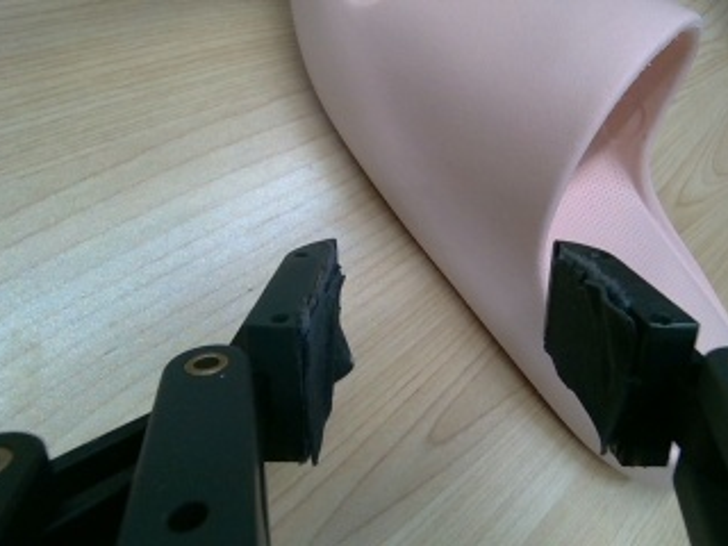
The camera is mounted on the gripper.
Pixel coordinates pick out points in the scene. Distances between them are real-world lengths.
pixel <685, 185> distance from pixel <462, 472>: 200 mm
depth to pixel <219, 258>: 153 mm
est. distance pixel <315, 53> to pixel <417, 365>: 113 mm
pixel <417, 365> distance to camera: 165 mm
depth gap pixel <685, 185> vs pixel <155, 494>: 199 mm
depth reading for pixel <462, 472>: 159 mm
